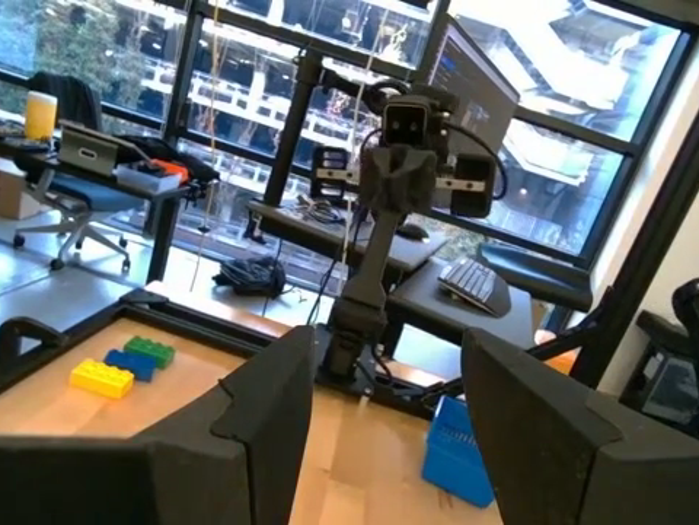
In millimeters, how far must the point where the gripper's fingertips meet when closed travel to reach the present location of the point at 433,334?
1003

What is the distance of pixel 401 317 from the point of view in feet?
3.622

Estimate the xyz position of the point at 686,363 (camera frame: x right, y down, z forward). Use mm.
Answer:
(2204, 662, 3053)

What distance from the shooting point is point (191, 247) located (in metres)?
3.417

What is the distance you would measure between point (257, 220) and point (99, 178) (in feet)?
3.499

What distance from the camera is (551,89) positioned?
10.913 ft

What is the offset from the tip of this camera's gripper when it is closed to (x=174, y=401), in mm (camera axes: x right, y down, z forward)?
(-239, 161, 500)

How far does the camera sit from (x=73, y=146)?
1.896 meters

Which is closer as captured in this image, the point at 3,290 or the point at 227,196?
the point at 3,290

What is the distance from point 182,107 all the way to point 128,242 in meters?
1.064

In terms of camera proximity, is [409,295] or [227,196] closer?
[409,295]

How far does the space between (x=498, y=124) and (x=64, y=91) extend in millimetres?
2571

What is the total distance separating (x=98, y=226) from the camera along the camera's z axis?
3.183 metres

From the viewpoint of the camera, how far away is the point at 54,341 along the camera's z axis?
0.606 metres

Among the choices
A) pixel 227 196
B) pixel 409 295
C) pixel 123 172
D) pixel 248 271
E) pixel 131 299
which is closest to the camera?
pixel 131 299

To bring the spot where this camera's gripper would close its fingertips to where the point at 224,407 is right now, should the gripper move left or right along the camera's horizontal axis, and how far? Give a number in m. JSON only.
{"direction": "left", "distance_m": 0.027}

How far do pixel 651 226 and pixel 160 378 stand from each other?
71.8 cm

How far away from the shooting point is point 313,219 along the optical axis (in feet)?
4.034

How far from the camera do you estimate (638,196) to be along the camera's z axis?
314.6 centimetres

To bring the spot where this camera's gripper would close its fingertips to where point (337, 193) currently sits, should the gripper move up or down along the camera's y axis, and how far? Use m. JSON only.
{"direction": "up", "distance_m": 0.101}

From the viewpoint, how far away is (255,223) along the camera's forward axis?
125.9cm

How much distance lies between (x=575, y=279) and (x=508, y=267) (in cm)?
59.6

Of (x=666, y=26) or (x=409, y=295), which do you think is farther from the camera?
(x=666, y=26)

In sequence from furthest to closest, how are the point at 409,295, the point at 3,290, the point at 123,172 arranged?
1. the point at 3,290
2. the point at 123,172
3. the point at 409,295

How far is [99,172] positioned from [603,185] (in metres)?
3.247

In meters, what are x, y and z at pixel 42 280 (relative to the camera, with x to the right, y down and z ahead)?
(-1.689, 0.100, 2.562)

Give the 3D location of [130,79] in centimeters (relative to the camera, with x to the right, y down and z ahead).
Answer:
(-159.8, -133.2, 341.1)
